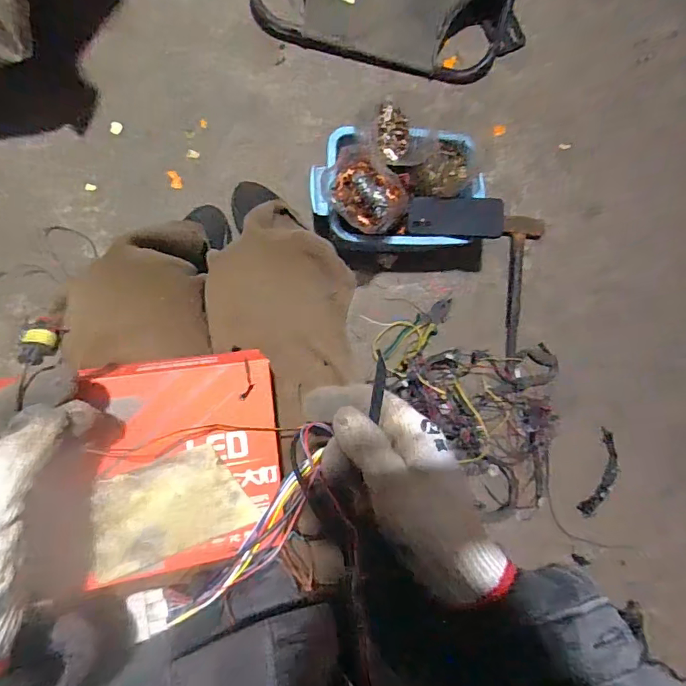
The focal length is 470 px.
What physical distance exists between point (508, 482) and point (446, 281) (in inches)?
16.61

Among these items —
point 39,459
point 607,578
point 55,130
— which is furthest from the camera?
point 607,578

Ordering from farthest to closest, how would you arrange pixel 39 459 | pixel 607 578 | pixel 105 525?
pixel 607 578 > pixel 105 525 > pixel 39 459

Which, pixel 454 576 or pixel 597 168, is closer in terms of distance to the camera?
pixel 454 576

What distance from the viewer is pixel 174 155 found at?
867 millimetres

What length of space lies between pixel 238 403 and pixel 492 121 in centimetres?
87.1

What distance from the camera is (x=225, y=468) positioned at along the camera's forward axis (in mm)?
355

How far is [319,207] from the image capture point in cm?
78.9

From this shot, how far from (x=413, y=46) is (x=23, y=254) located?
800 millimetres

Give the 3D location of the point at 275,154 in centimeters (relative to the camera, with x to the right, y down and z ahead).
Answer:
(-12.7, -35.5, 87.9)

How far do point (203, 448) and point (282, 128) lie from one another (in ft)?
2.371

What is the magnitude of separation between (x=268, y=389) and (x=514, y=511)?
0.771m

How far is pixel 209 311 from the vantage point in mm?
436

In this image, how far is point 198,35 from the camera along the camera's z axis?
86.2cm

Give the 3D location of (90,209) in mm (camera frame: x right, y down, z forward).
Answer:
(-457, -242, 847)

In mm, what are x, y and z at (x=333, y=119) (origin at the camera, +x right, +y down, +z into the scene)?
(-19, -428, 895)

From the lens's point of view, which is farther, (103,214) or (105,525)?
(103,214)

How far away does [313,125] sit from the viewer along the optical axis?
890 millimetres

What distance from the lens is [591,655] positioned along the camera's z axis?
10.51 inches

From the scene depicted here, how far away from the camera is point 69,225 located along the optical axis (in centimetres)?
83.9

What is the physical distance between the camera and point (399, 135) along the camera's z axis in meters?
0.749

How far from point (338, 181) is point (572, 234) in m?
0.583

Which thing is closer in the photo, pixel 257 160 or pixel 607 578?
pixel 257 160
